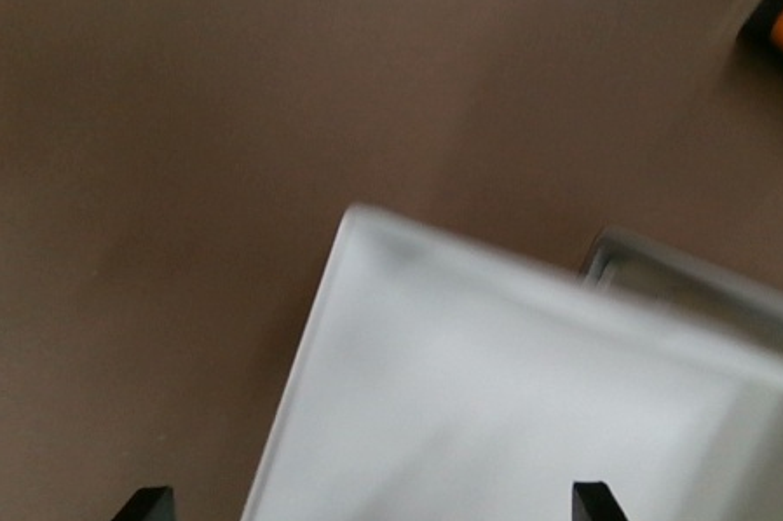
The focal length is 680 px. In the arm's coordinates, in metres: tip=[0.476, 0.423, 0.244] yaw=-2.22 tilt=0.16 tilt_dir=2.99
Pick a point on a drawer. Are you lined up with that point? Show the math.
Drawer: at (381, 405)
Where the gripper would land: (368, 342)
Offset right in the image ≈ 0.004 m
Offset up in the image ≈ -0.026 m
Image right, in the arm's axes = (cos(yaw), sin(yaw)) = (cos(-2.22), sin(-2.22)) = (-0.605, -0.797)
Image up, in the arm's axes = (-sin(yaw), cos(yaw)) = (0.797, -0.605)
Move = offset right × image right + offset up × image up = 0.004 × (-0.605, -0.797) + (-0.026) × (0.797, -0.605) = (-0.023, 0.013) m
New position = tip + move = (0.476, 0.423) + (-0.023, 0.013) = (0.453, 0.436) m
Distance to move = √((-0.023)² + 0.013²) = 0.026 m
Lined up (within 0.02 m)? 0.026 ≥ 0.02, so no
